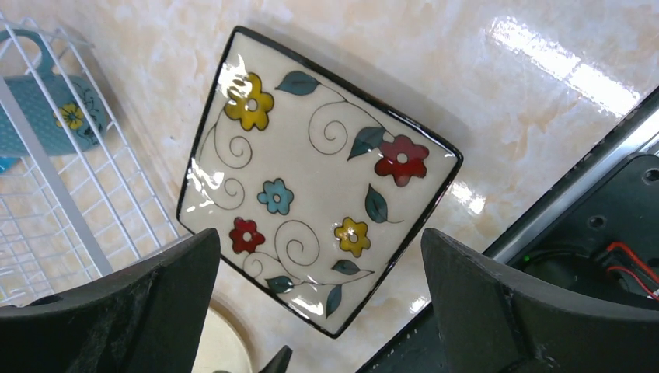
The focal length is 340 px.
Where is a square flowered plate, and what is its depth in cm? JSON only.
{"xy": [319, 176], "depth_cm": 29.0}
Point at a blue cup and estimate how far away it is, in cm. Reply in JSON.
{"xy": [23, 87], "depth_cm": 29.6}
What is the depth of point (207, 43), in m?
0.310
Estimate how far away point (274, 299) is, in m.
0.332
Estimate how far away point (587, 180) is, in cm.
22.2
